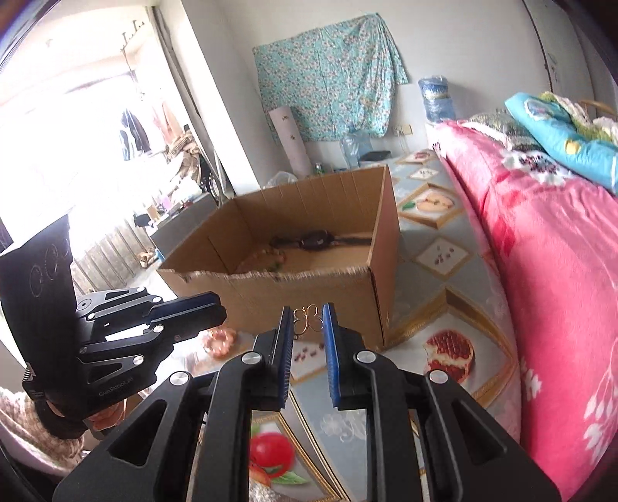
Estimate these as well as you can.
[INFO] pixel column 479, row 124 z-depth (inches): 20
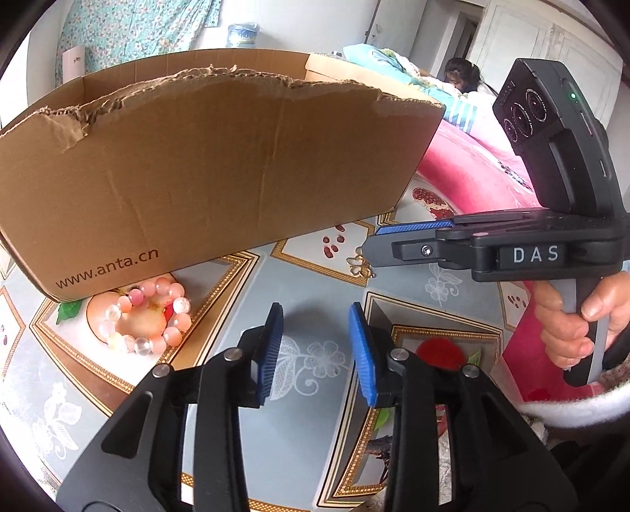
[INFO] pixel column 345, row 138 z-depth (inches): 5
